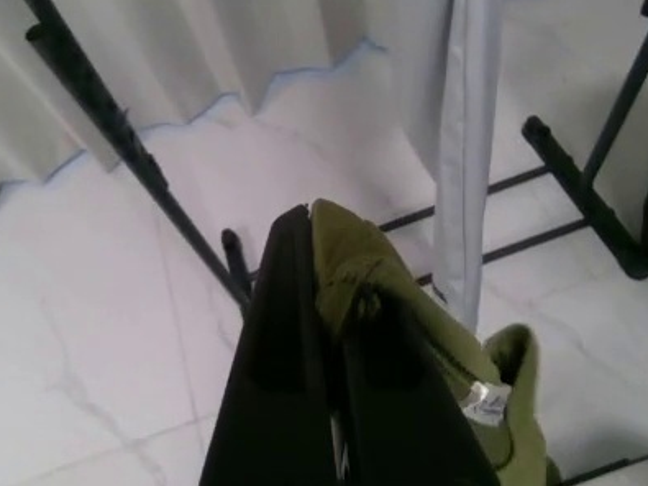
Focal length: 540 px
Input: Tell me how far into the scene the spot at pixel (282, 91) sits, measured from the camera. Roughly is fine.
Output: 1.4 m
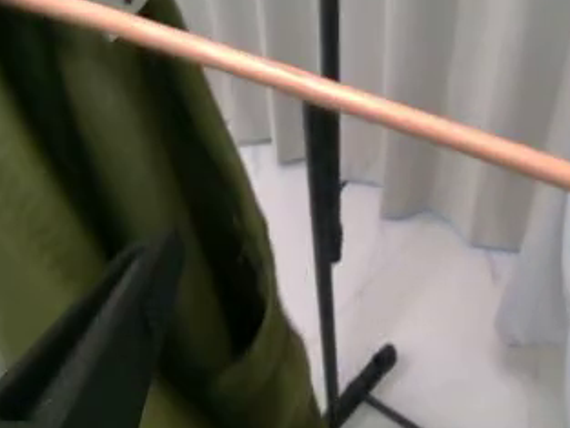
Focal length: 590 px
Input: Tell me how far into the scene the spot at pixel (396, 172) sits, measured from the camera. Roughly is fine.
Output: 1.5 m
